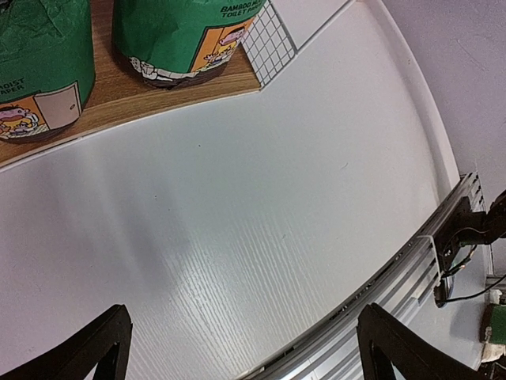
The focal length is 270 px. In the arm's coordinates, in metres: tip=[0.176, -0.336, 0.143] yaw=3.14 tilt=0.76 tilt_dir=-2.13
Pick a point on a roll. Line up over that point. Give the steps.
Roll: pixel (46, 45)
Spot straight below the gripper: (171, 274)
Error right in the image: about -0.094 m
Error up in the image: about 0.117 m
Image right, in the arm's axes = (cos(yaw), sin(yaw)) = (cos(3.14), sin(3.14)) = (-1.000, 0.002)
Image up, in the arm's axes = (-sin(yaw), cos(yaw)) = (-0.002, -1.000)
Move = error right * image right + error up * image up = -0.094 * (-1.000, 0.002) + 0.117 * (-0.002, -1.000) = (0.094, -0.117) m
Target = tip + move = (0.176, -0.336) + (0.094, -0.117) = (0.270, -0.453) m
Length of the move = sqrt(0.094^2 + (-0.117)^2) = 0.150 m
Already lined up (within 0.02 m)? 0.150 >= 0.02, so no
